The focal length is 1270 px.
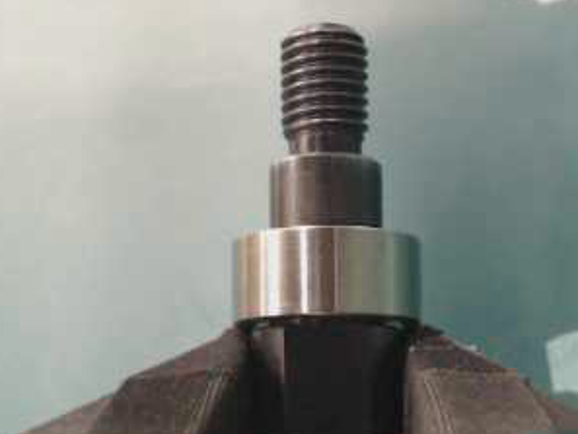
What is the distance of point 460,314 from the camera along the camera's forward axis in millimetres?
234

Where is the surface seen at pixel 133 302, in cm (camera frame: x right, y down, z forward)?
(-3.0, 1.7, 24.8)

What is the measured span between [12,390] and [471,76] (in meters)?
0.110

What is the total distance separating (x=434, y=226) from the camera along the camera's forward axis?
244mm

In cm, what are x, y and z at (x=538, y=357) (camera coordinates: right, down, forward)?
(4.5, 2.5, 22.7)

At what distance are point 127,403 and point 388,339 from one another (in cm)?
4.7

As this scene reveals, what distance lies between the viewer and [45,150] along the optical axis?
10.56 inches

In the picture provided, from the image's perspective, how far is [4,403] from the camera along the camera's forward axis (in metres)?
0.243

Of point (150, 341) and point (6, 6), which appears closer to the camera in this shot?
point (150, 341)

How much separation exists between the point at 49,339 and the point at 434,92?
9.1 cm

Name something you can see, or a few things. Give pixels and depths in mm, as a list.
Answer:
- shaft (325,197): 157 mm

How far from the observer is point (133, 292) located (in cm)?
24.9

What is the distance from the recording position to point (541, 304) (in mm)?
232

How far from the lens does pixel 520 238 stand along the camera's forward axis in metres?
0.239

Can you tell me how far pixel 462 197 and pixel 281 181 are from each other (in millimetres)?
93

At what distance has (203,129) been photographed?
0.264 metres

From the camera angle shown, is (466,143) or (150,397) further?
(466,143)

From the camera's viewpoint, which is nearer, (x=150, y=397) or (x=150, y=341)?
(x=150, y=397)
